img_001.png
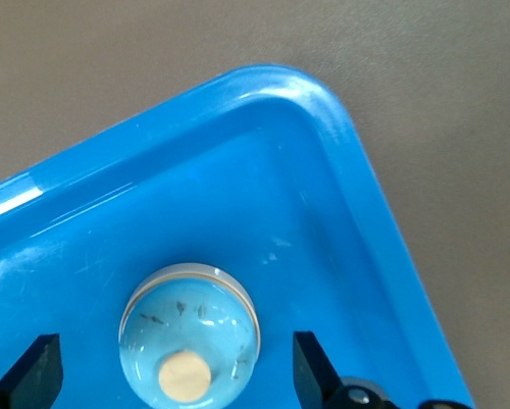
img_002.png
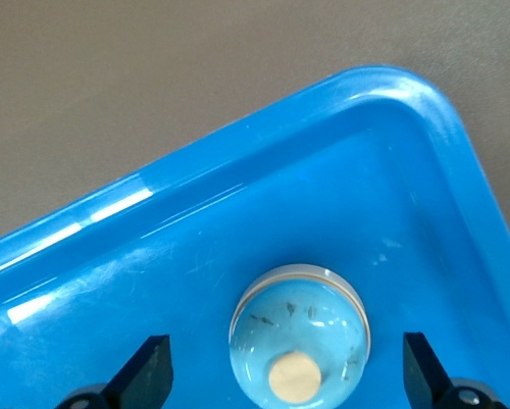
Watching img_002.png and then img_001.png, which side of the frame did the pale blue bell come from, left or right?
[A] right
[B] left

A

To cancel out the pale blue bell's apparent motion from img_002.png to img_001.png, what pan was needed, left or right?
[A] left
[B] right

A

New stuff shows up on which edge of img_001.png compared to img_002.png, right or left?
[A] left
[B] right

B

